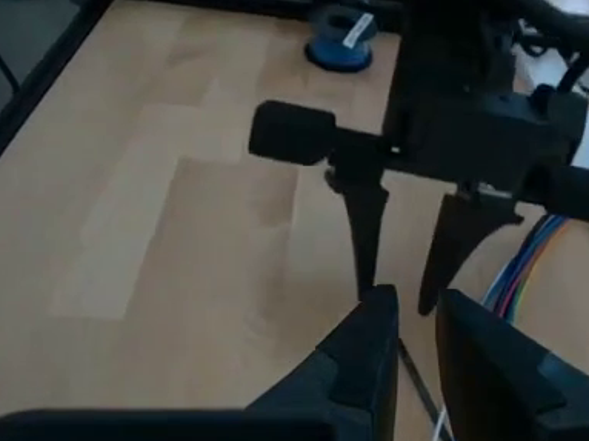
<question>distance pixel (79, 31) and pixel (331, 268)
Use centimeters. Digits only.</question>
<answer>33.5</answer>
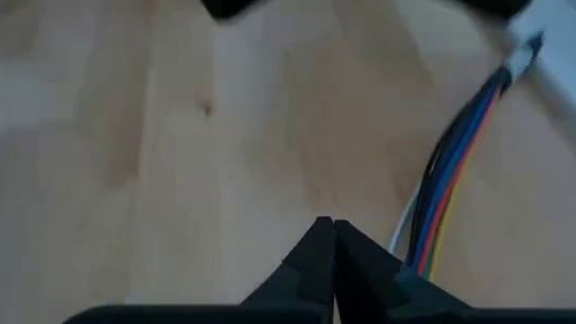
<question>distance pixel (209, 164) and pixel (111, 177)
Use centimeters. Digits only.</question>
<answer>5.2</answer>
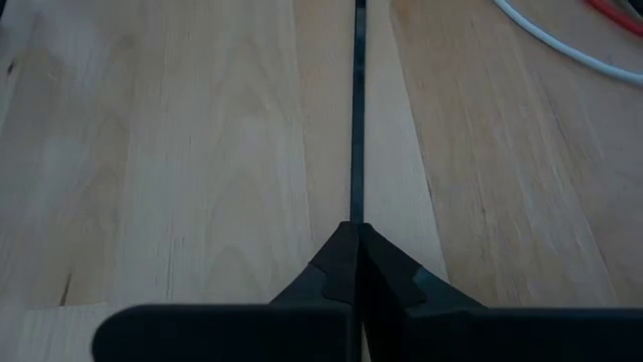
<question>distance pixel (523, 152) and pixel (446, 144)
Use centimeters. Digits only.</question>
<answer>2.5</answer>
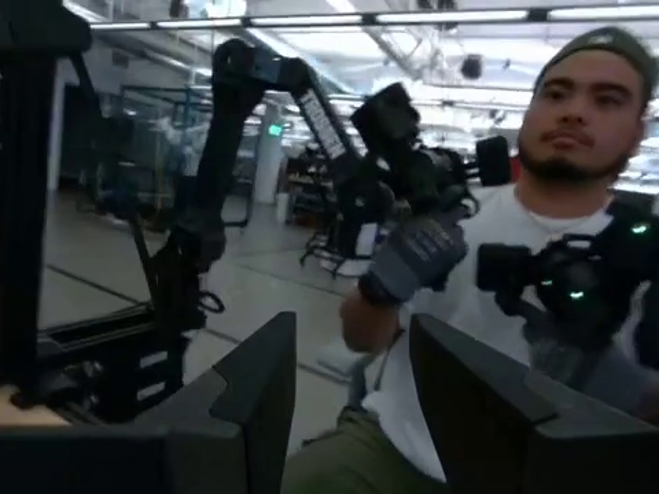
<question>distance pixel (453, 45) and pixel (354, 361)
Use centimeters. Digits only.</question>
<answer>490.9</answer>
